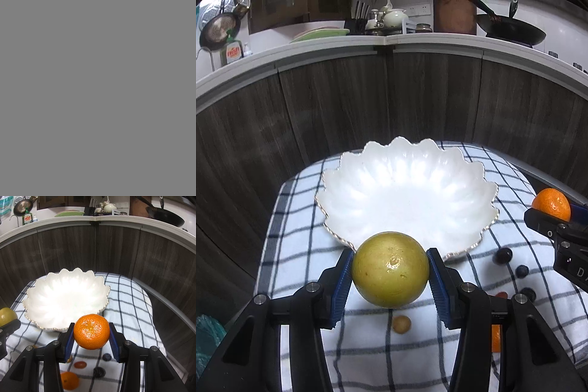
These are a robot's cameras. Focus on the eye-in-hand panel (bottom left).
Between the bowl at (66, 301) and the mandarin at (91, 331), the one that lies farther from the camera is the bowl.
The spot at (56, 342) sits 2.7 inches from the camera.
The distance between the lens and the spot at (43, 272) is 21.6 inches.
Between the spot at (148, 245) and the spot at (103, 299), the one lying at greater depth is the spot at (148, 245).
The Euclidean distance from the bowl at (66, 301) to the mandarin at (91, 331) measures 9.9 inches.
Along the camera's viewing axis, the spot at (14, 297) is 18.0 inches out.
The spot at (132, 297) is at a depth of 13.6 inches.
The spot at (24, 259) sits 16.1 inches from the camera.
